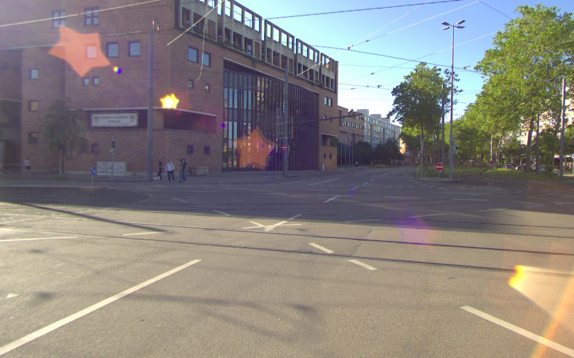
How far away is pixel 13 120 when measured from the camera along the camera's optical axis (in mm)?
47943

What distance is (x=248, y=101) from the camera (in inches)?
1743

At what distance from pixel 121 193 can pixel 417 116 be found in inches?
1771

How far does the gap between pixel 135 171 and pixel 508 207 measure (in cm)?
3366

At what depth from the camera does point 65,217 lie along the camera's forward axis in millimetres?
9589

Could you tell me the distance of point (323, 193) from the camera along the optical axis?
16.6 meters

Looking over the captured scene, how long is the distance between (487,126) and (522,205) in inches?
2391

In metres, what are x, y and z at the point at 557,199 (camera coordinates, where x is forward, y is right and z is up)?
(15.17, 11.46, -0.83)

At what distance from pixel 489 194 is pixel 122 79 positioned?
34200 mm

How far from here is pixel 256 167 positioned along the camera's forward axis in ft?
149

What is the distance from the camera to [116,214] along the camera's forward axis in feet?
33.3

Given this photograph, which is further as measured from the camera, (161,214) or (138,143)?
(138,143)

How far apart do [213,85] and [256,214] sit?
33.4 metres

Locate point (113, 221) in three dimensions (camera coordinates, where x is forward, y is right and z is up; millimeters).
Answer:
(8933, -4103, -970)

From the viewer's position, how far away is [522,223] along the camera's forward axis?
355 inches

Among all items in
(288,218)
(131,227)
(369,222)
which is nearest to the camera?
(131,227)

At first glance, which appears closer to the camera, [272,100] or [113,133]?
[113,133]

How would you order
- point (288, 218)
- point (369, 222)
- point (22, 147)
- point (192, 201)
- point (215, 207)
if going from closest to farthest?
point (369, 222), point (288, 218), point (215, 207), point (192, 201), point (22, 147)

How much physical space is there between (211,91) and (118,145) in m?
10.9

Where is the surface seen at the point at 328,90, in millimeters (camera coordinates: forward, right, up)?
(65392, 7582, 15453)

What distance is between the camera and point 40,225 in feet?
27.7

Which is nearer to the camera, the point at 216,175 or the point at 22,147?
the point at 216,175

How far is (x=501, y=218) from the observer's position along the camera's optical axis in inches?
384
